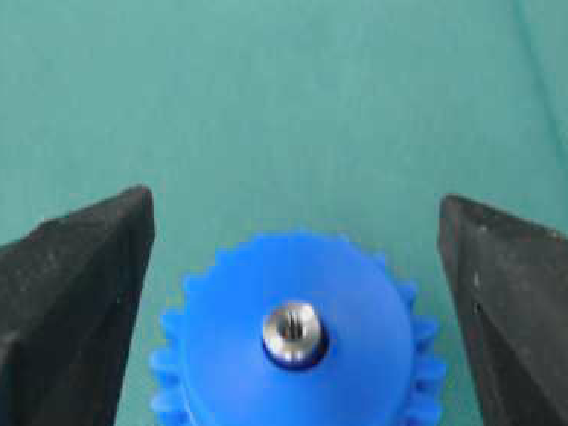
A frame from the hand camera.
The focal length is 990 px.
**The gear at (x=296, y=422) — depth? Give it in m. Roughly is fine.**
0.20 metres

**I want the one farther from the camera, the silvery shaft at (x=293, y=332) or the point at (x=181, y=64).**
the point at (x=181, y=64)

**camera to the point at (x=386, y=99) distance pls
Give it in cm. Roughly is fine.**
28 centimetres

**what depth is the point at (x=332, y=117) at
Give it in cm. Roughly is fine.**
28 centimetres

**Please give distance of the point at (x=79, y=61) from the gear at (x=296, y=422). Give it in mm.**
140 millimetres

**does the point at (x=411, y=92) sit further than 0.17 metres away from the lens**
yes

